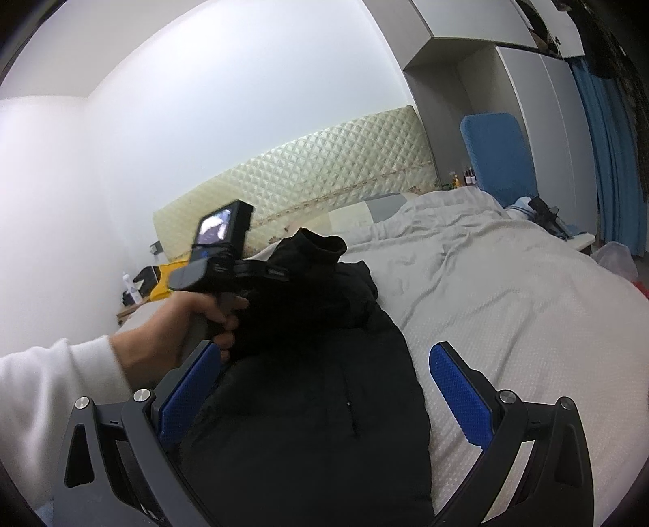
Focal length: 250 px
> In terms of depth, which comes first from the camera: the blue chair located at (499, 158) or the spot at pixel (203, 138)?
The blue chair located at (499, 158)
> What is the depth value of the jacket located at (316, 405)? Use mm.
266mm
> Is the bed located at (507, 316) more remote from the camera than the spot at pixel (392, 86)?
No
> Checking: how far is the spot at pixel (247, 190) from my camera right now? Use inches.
51.6in
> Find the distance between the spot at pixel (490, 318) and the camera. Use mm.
326mm
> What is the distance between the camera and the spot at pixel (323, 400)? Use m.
0.274m
